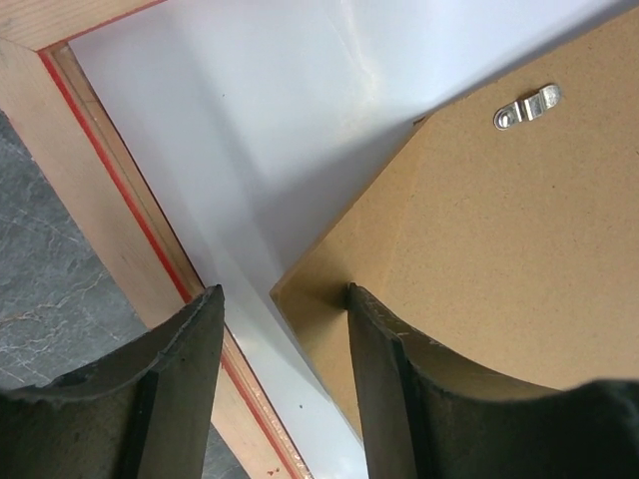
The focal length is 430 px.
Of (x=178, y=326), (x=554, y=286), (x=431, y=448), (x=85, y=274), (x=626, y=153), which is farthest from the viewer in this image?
(x=554, y=286)

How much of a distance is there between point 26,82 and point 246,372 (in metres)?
0.130

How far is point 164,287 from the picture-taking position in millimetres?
132

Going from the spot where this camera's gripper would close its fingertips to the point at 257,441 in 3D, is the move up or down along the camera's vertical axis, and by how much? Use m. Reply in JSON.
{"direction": "down", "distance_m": 0.067}

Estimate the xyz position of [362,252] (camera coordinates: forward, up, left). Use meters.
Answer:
(0.159, -0.005, -0.015)

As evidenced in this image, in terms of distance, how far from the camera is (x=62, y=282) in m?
0.143

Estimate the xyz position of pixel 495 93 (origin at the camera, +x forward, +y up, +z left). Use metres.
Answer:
(0.147, 0.048, -0.058)

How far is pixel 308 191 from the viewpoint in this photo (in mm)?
152

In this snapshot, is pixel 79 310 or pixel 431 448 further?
pixel 79 310

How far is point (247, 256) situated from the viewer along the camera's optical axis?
157 millimetres

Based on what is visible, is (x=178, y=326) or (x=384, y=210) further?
(x=384, y=210)

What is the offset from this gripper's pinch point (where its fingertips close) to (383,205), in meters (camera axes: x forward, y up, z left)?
(0.008, 0.031, -0.035)

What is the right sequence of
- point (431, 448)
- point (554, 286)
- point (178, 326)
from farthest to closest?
point (554, 286), point (178, 326), point (431, 448)

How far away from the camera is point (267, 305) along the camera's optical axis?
169 millimetres

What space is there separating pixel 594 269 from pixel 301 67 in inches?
5.99

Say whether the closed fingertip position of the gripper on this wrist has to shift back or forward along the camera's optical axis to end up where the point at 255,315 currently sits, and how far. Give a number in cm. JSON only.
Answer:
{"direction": "forward", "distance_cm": 2.1}

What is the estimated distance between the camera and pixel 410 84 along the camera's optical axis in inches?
5.64

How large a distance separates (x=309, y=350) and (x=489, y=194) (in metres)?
0.088

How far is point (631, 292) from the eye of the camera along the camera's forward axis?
8.05 inches

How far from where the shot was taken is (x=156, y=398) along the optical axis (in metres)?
0.072

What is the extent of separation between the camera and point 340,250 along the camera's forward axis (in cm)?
15.3

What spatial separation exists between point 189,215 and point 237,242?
0.020m

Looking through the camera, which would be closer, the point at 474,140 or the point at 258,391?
the point at 474,140

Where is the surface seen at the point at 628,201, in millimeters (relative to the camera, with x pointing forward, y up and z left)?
(180, 15, -123)

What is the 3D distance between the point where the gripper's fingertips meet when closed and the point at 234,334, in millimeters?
37

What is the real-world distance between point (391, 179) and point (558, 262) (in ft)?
0.284

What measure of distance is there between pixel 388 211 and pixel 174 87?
0.083 m
